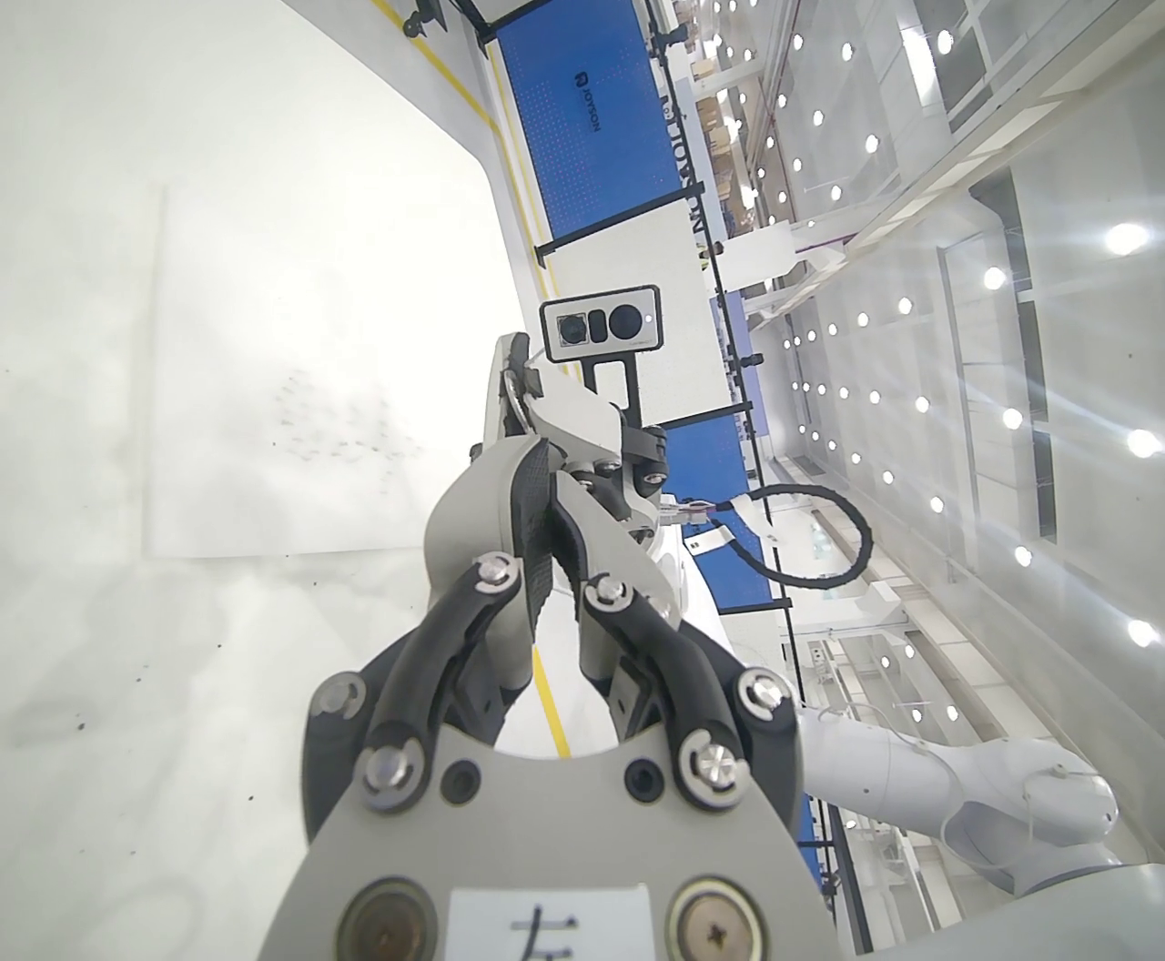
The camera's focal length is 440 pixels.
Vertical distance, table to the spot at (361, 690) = 180 millimetres
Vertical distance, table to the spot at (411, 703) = 193 millimetres
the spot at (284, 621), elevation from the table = 0 millimetres
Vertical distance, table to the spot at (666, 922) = 231 millimetres
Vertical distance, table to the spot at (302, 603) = 0 millimetres
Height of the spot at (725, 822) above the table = 238 millimetres
